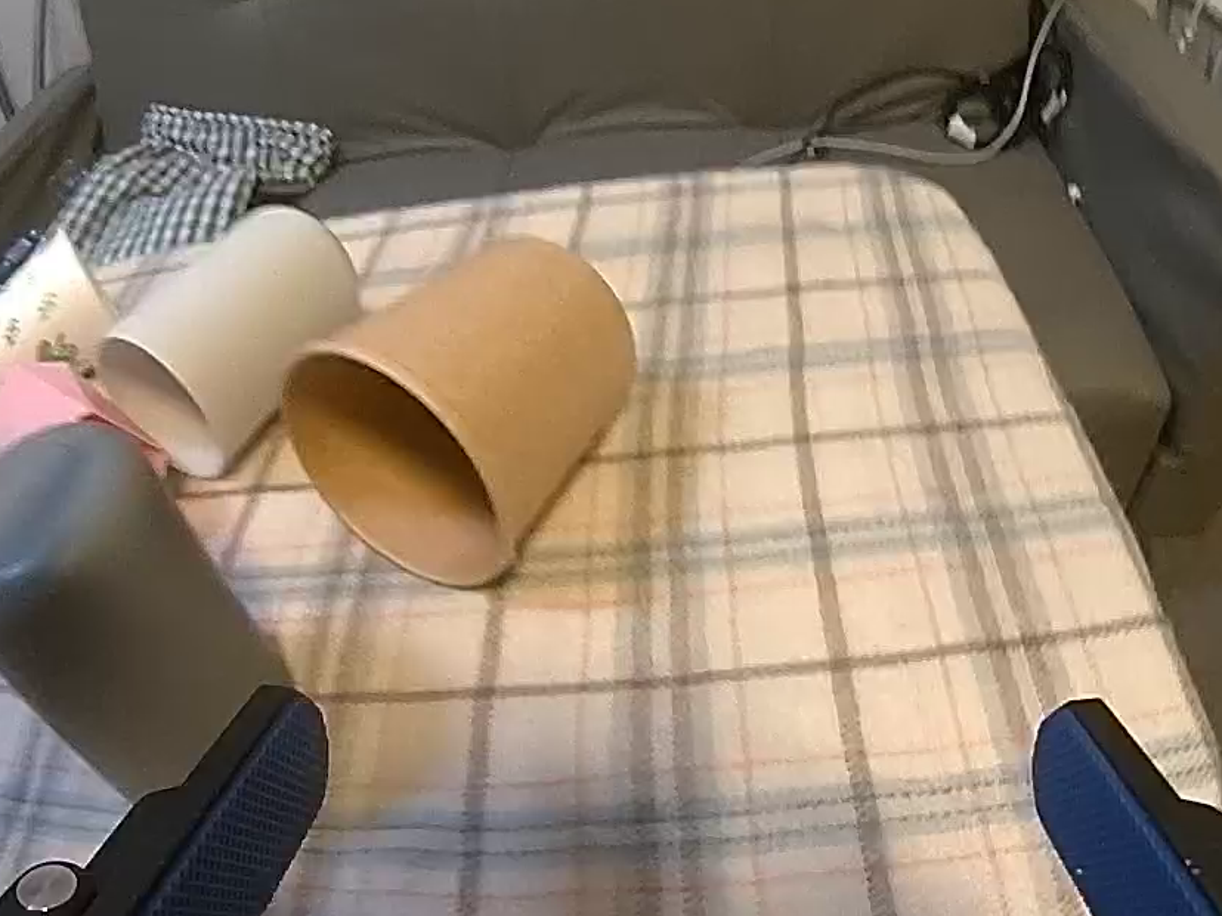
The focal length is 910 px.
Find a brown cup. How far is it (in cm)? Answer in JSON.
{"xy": [466, 401], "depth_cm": 23.6}
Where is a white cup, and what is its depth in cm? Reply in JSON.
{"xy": [195, 361], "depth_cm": 29.1}
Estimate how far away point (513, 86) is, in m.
0.96
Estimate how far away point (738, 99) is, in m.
0.95
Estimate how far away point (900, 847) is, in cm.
20.7
